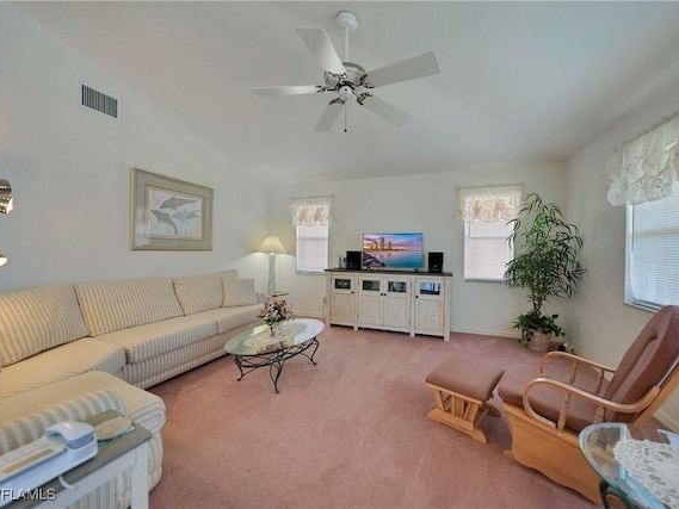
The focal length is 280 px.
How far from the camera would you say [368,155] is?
3923 mm

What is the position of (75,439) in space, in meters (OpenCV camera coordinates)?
(-0.74, 0.53, 0.86)

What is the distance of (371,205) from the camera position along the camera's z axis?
185 inches

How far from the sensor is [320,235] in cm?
512

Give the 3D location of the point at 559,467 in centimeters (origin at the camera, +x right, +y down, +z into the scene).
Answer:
(119, 115, 146)

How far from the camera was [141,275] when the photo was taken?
338cm

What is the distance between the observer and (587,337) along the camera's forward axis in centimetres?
304

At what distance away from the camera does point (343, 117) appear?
10.3 ft

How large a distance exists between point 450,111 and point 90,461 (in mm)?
3378

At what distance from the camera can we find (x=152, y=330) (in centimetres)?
277

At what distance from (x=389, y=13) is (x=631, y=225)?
271 cm

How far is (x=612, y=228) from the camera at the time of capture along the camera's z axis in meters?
2.62

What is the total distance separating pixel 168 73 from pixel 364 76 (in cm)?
224

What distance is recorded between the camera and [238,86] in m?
2.90

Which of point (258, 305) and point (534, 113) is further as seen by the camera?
point (258, 305)

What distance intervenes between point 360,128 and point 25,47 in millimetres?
2952

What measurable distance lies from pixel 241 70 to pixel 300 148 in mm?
1323

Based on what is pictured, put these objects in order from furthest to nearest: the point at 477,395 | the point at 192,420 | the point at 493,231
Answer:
the point at 493,231 > the point at 192,420 > the point at 477,395

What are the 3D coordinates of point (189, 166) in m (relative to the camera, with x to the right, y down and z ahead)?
(-1.96, -1.16, 3.87)

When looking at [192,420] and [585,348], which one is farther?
[585,348]

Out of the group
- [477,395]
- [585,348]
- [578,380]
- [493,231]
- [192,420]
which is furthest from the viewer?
[493,231]

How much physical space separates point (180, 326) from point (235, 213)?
7.29 feet

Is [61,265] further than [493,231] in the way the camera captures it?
No
